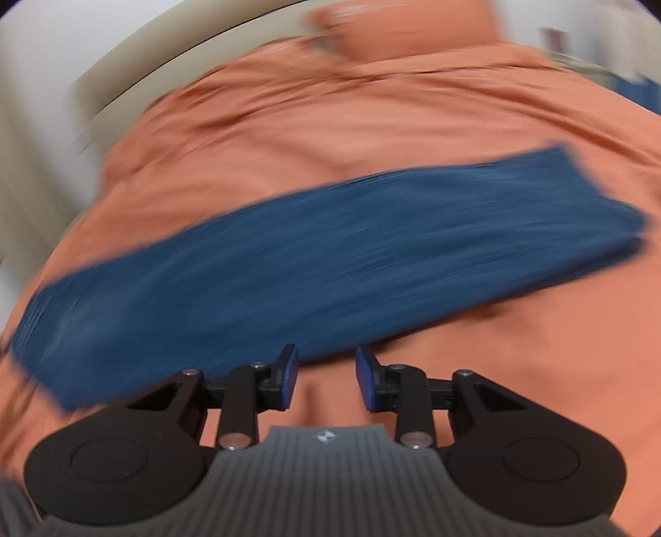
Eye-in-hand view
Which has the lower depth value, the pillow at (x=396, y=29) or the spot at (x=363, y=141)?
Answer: The spot at (x=363, y=141) sits closer.
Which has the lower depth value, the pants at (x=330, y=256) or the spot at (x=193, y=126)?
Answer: The pants at (x=330, y=256) sits closer.
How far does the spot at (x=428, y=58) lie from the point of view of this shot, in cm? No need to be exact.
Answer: 68 centimetres, roughly.
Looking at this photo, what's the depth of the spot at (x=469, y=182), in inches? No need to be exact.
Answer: I'd estimate 11 inches.
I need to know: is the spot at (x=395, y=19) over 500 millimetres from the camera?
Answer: Yep
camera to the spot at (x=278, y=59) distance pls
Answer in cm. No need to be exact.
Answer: Looks like 73 centimetres.
